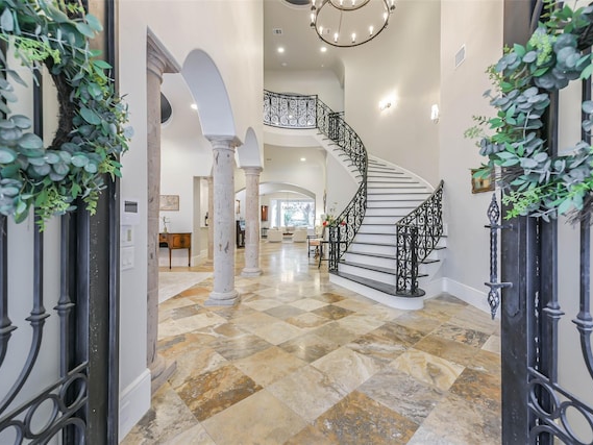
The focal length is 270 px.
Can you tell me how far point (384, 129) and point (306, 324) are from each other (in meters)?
6.82

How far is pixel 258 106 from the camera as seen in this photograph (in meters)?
5.33

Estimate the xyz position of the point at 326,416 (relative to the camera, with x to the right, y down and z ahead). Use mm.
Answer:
(180, 1136, 1567)

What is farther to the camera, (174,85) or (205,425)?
(174,85)

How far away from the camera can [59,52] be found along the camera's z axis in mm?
844

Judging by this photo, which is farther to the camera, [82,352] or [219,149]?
[219,149]

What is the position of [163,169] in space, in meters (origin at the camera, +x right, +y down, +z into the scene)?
(-3.45, -1.38, 7.12)

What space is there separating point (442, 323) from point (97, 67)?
3.44m

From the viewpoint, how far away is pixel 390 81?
25.6ft

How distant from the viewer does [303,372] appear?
2.01 m

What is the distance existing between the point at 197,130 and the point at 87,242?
18.0 ft

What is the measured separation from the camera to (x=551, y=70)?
2.72ft

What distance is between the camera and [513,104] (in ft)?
2.99

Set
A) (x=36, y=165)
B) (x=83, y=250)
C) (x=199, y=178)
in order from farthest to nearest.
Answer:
1. (x=199, y=178)
2. (x=83, y=250)
3. (x=36, y=165)

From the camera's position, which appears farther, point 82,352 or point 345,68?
point 345,68

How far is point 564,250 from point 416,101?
694 centimetres

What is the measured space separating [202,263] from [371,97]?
7082 mm

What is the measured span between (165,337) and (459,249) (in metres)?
3.87

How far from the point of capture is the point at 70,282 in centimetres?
113

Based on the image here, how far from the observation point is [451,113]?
3920 mm

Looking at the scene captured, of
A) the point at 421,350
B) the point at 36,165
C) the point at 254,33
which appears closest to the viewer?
the point at 36,165

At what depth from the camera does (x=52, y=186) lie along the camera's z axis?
84 centimetres

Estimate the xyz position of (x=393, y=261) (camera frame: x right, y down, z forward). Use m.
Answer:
(1.61, 0.64, 4.38)
